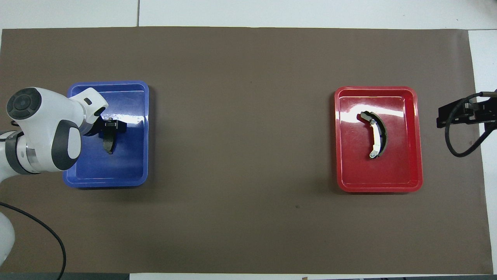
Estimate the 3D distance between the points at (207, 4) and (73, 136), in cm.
61.6
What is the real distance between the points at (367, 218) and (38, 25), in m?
1.272
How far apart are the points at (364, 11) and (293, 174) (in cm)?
61.2
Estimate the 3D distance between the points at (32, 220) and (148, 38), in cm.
68.1
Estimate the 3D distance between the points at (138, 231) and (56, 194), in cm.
29.1
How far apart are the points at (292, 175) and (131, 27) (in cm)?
73.5
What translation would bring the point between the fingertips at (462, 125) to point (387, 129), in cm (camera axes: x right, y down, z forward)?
1.9, -0.4, 31.7
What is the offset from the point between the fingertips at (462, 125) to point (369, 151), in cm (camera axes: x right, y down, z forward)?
-3.9, 6.4, 31.7
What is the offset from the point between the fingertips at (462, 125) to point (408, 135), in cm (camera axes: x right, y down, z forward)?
8.9, 1.5, 32.3
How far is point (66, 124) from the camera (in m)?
0.571
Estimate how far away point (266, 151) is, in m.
0.852
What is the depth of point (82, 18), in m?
0.917
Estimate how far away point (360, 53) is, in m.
0.889
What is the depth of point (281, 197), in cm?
84.0
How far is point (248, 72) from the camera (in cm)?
88.6
